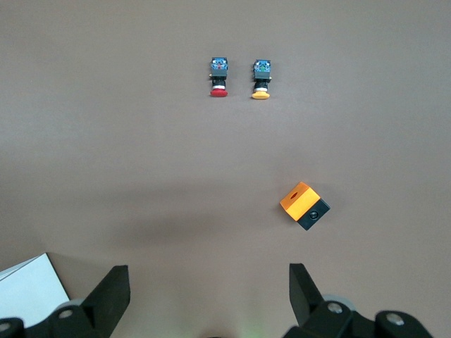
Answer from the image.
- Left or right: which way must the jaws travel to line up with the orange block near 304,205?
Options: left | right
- right
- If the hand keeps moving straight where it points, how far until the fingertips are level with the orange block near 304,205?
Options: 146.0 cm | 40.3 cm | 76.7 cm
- 40.3 cm
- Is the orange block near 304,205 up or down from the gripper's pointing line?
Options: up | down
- down
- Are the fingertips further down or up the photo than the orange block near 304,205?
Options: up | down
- down
